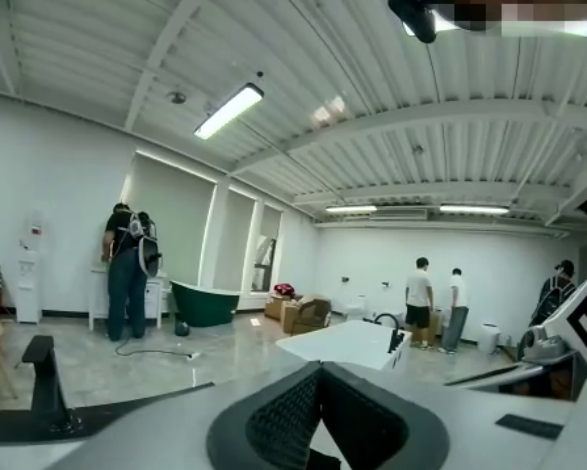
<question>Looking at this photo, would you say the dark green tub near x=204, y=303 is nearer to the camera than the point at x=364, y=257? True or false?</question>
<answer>true</answer>
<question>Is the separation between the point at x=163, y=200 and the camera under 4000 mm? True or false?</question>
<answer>true</answer>
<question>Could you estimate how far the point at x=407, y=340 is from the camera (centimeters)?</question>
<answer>166.1 cm</answer>
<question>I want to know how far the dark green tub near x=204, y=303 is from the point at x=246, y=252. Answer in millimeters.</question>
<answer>1741 mm</answer>
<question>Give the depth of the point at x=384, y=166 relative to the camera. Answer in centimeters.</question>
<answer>294.9 cm</answer>
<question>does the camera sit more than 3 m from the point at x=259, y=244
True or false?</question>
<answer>true</answer>
